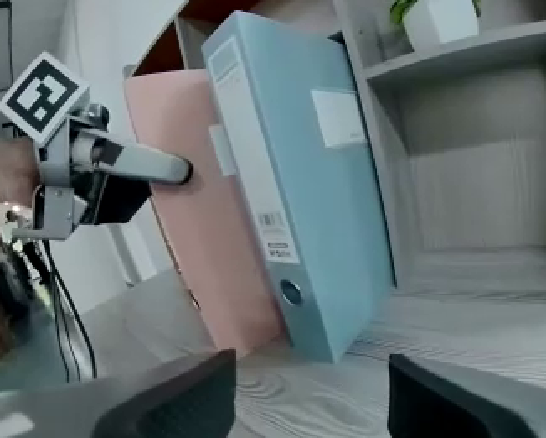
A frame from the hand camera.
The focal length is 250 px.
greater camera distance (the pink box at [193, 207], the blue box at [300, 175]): The pink box
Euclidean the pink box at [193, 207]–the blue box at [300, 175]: 12 centimetres
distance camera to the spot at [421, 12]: 21 centimetres
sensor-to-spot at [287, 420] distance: 18 centimetres
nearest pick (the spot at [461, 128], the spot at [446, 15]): The spot at [446, 15]
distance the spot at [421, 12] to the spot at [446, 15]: 3 centimetres
